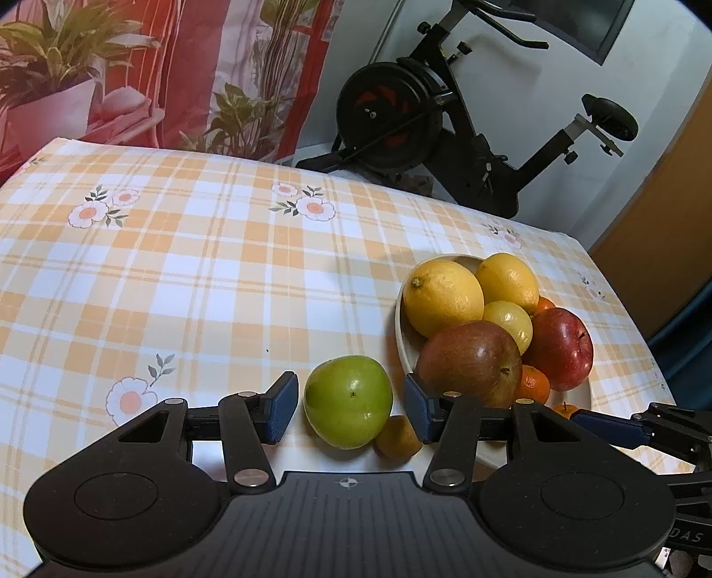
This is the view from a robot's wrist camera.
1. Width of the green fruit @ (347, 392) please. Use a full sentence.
The green fruit @ (347, 392) is approximately 1.7 inches in width.
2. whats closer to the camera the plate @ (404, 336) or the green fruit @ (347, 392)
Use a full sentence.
Between the plate @ (404, 336) and the green fruit @ (347, 392), the one more in the foreground is the green fruit.
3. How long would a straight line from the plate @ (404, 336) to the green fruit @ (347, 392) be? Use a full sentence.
Between the plate @ (404, 336) and the green fruit @ (347, 392), the distance is 2.9 inches.
